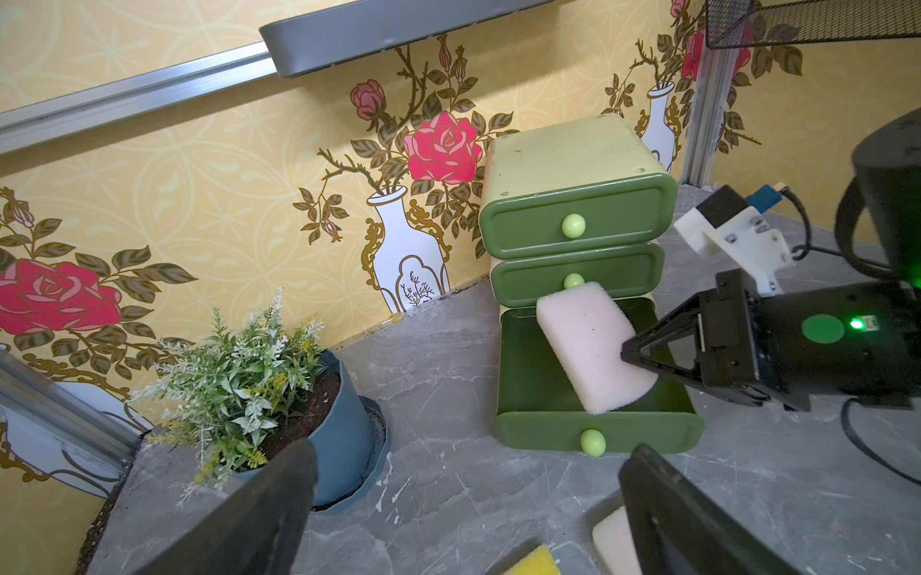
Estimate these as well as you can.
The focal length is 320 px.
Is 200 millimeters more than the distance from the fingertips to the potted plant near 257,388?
No
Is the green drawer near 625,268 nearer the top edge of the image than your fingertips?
Yes
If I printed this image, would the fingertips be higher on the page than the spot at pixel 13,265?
No
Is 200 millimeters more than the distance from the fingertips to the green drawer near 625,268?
No
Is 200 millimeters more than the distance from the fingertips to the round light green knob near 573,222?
No
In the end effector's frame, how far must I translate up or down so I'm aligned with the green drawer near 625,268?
63 millimeters down
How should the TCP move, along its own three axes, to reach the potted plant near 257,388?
180 millimeters left / 118 millimeters down / 147 millimeters forward
